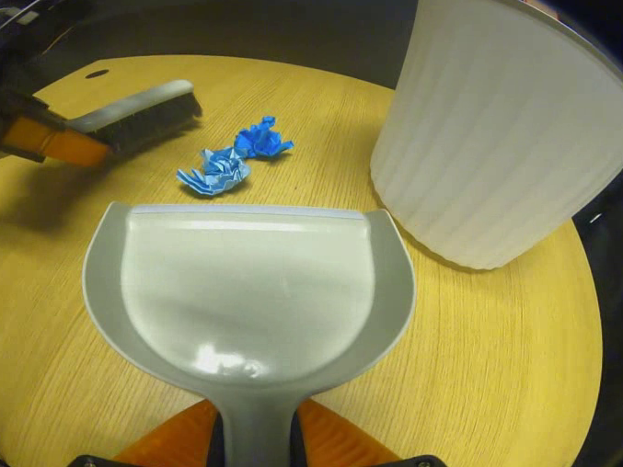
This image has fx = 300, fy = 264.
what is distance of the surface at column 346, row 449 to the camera 8.0 centimetres.
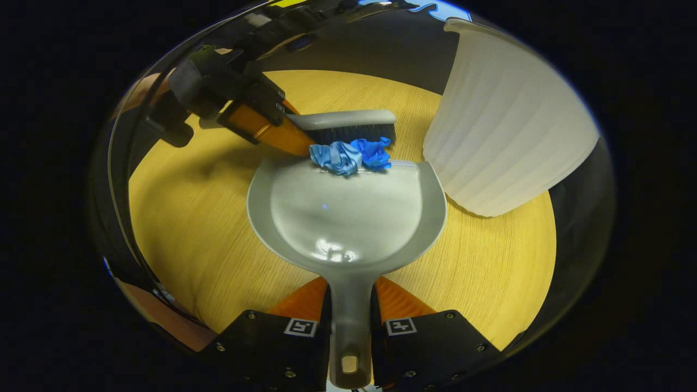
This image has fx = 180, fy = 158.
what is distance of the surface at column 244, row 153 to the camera 25.7 centimetres.
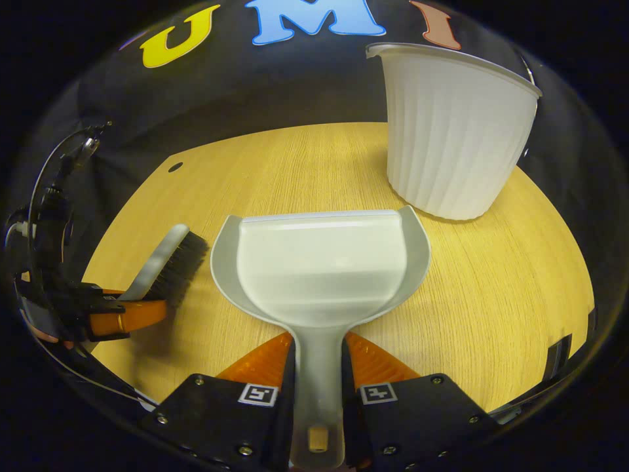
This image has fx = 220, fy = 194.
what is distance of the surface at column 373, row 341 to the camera 16.5 centimetres.
